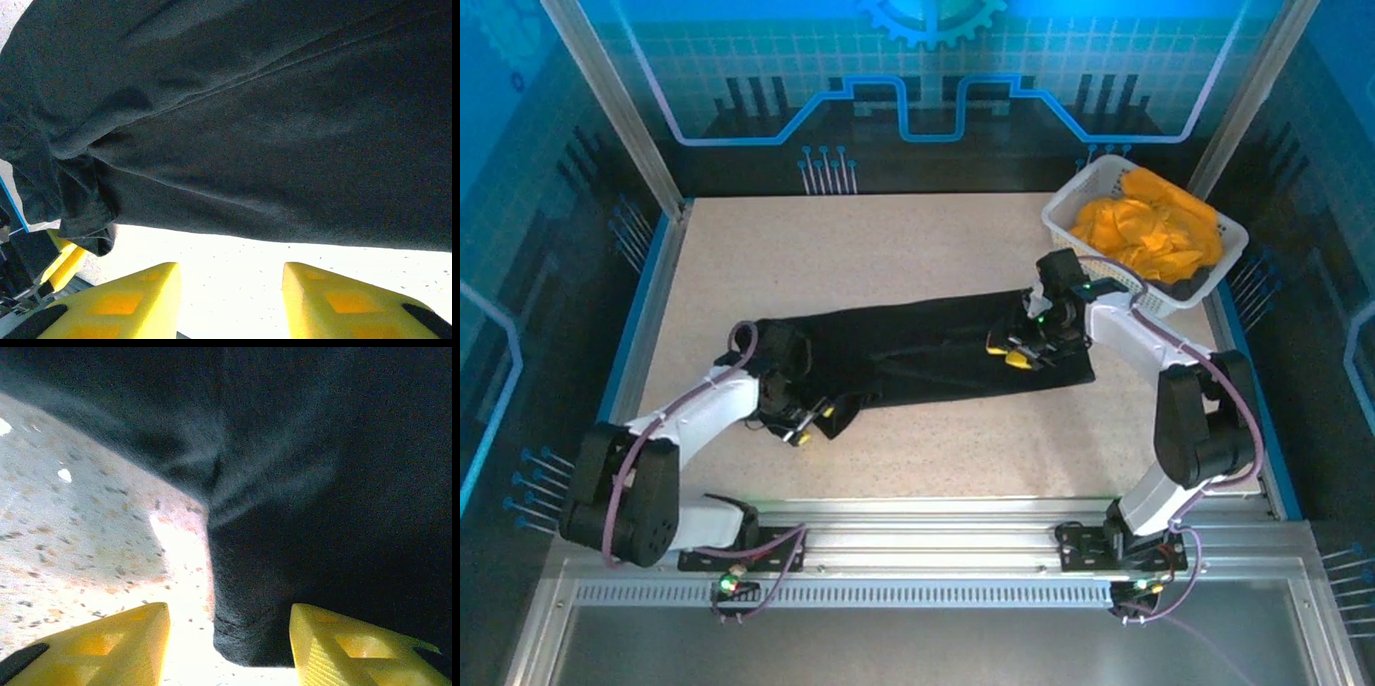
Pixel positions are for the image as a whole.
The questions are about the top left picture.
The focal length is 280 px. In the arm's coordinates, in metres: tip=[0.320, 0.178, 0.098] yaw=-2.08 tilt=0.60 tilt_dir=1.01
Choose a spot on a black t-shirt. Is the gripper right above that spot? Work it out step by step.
Black t-shirt: at (248, 105)
Spot straight below the gripper: (314, 182)
Offset right in the picture ≈ -0.044 m
Offset up in the picture ≈ 0.038 m
Picture right, in the arm's axes = (cos(yaw), sin(yaw)) = (cos(-2.08), sin(-2.08)) = (-0.487, -0.873)
Picture up, in the arm's axes = (-sin(yaw), cos(yaw)) = (0.873, -0.487)
Move = offset right * picture right + offset up * picture up = -0.044 * (-0.487, -0.873) + 0.038 * (0.873, -0.487) = (0.055, 0.020) m
New position = tip + move = (0.320, 0.178) + (0.055, 0.020) = (0.375, 0.198) m
Distance to move = sqrt(0.055^2 + 0.020^2) = 0.059 m
Lined up (within 0.02 m)? 0.059 >= 0.02, so no
